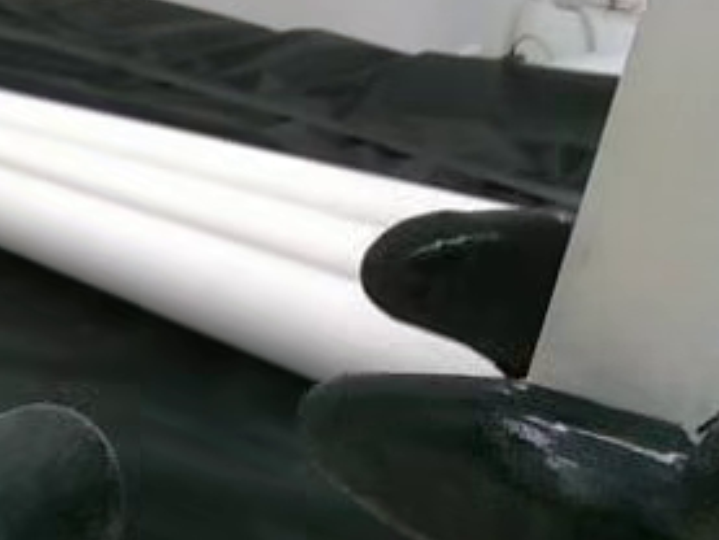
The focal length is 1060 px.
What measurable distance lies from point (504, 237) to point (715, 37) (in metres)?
0.07

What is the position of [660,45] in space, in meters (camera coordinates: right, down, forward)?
(0.035, -0.026, 0.127)

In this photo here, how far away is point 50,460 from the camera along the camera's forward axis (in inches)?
3.35

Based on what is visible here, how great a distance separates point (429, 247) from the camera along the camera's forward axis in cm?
18.9

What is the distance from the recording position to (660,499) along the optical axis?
0.12m

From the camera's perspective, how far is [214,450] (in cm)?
30.2

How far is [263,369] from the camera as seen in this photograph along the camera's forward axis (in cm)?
34.9

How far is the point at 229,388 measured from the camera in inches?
13.30

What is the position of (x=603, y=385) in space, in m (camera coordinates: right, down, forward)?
(0.031, 0.015, 0.136)

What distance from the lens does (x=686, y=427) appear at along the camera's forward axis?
132mm

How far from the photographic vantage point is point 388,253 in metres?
0.19

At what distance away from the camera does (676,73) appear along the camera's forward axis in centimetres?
12.6

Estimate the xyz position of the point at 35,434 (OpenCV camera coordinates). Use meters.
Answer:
(-0.028, 0.014, 0.090)
